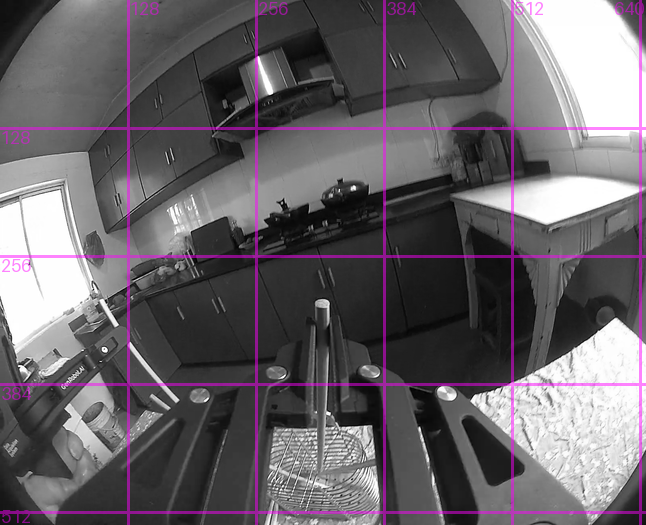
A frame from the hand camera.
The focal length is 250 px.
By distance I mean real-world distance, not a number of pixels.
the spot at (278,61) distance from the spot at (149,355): 7.6 feet
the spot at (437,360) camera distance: 3.7 feet
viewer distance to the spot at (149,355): 5.0 feet
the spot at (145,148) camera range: 4.7 feet
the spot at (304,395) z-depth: 0.2 feet
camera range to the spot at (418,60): 3.4 feet
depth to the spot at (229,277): 4.7 feet
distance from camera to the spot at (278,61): 4.0 feet
